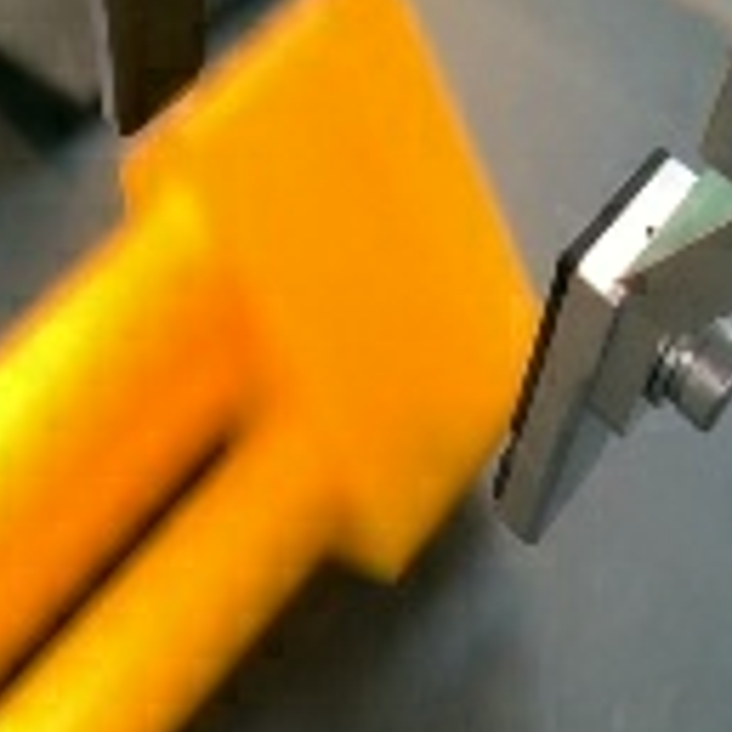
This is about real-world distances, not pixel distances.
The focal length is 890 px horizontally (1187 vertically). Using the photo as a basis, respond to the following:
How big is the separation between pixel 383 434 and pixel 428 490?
11 mm

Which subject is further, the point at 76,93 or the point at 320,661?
the point at 76,93

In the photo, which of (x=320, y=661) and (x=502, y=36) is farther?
(x=502, y=36)

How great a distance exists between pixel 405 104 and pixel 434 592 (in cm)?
6.6

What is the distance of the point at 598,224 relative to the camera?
4.14 inches

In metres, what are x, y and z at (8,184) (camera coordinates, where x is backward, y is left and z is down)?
(-0.212, 0.088, -0.034)

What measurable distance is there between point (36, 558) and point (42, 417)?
19mm

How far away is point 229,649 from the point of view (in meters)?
0.133

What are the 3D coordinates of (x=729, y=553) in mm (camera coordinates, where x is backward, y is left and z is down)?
(-172, -67, 26)

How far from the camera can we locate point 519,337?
0.497 ft

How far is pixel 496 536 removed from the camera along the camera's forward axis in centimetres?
17.1

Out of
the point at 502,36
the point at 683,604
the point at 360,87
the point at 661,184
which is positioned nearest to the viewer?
the point at 661,184

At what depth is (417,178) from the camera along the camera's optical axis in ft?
0.463

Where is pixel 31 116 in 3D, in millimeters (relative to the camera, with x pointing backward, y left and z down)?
(-225, 87, -49)

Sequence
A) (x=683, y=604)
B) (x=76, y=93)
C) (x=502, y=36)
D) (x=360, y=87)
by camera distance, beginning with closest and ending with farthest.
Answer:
(x=360, y=87) → (x=683, y=604) → (x=76, y=93) → (x=502, y=36)

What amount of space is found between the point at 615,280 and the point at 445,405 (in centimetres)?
4.5

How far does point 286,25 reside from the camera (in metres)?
0.133

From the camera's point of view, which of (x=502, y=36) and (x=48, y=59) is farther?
(x=502, y=36)

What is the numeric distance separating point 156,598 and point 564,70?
16.3 cm

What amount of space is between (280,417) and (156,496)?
26 millimetres

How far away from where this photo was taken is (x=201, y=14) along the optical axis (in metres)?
0.154

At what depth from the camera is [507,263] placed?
0.150m

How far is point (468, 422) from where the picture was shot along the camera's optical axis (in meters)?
0.146
